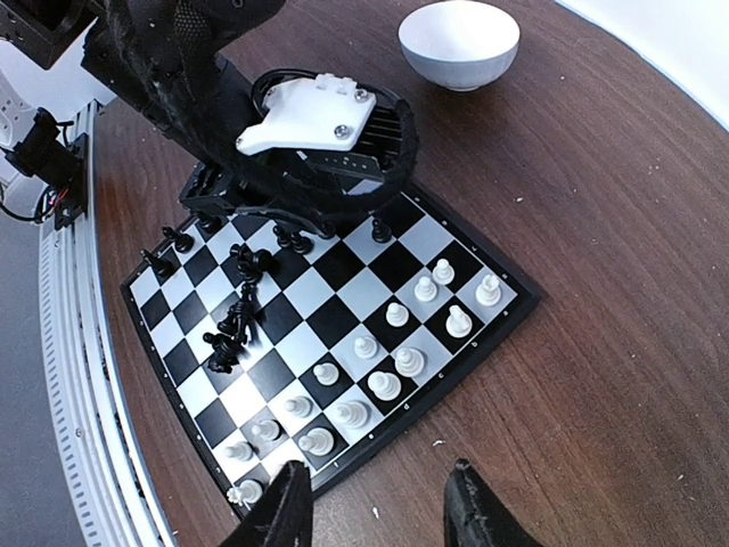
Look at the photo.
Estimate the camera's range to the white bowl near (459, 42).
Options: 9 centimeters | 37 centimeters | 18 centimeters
37 centimeters
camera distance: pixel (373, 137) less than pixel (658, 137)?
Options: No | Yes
Yes
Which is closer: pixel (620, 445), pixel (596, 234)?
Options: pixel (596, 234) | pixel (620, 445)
pixel (620, 445)
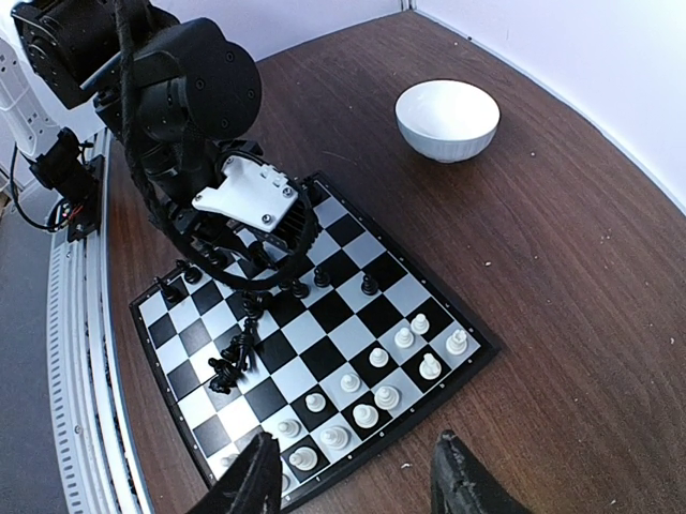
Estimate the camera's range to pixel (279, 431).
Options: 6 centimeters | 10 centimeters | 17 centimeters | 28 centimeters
28 centimeters
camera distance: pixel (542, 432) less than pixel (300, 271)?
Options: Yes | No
Yes
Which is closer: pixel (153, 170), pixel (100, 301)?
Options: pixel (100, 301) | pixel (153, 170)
pixel (153, 170)
